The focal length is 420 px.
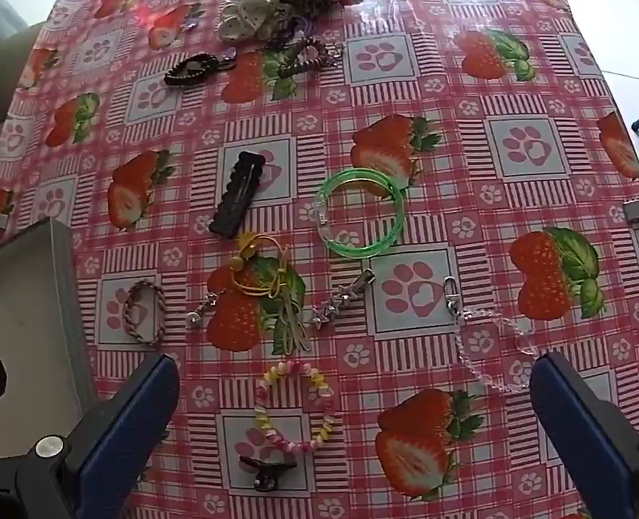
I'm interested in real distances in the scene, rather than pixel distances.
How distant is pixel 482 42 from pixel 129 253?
0.43 m

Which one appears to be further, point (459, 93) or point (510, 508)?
point (459, 93)

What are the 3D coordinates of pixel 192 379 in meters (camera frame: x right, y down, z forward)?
(-0.108, 0.101, 0.331)

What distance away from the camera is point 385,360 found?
0.31 metres

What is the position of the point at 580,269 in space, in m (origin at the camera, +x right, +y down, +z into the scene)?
(0.222, 0.011, 0.306)

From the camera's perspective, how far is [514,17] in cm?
39.3

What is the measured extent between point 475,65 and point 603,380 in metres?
0.33

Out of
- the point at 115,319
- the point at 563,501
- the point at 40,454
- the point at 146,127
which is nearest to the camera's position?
the point at 40,454

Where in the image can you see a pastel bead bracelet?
[327,427]

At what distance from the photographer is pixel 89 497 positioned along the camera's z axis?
0.224 ft

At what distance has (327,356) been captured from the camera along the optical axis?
321mm

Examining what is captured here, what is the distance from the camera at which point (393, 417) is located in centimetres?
29.8

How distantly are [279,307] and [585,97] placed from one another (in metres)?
0.38

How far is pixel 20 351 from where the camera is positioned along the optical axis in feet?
1.17

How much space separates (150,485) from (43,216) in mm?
317

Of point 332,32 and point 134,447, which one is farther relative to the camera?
point 332,32

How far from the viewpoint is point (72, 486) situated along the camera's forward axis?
0.07m

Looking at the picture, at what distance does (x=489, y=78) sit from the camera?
14.66 inches
